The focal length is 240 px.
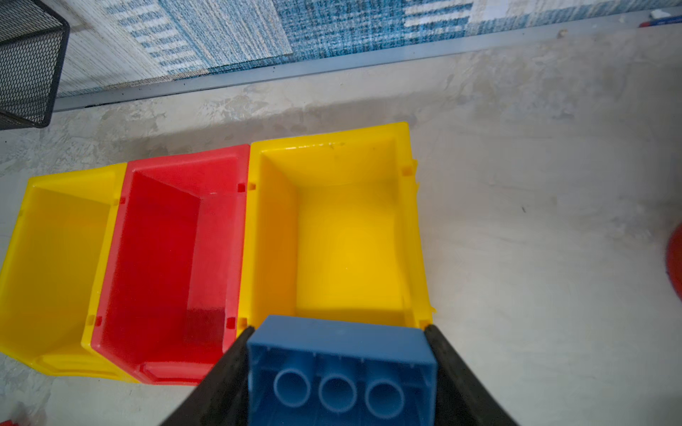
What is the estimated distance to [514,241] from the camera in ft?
0.669

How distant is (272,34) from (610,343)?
42.2 cm

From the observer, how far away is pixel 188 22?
0.286 metres

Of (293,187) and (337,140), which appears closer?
(337,140)

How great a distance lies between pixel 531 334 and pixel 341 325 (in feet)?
0.609

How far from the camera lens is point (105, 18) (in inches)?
11.24

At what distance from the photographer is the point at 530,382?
0.180 m

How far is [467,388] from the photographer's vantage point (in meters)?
0.065

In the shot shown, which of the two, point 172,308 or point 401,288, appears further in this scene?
point 172,308

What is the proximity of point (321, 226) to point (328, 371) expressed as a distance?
0.162 meters

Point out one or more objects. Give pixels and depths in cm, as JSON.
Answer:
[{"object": "blue lego", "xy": [339, 365], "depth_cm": 7.7}]

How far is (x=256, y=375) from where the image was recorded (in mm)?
79

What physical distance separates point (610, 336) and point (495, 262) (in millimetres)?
86

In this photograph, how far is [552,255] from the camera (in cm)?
19.6

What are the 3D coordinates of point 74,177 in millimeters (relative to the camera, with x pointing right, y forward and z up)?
(-245, 223, 28)

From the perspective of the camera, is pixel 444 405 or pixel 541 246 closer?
pixel 444 405

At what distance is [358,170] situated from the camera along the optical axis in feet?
0.687

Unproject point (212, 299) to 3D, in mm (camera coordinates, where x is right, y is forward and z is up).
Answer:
(-127, 245, -85)
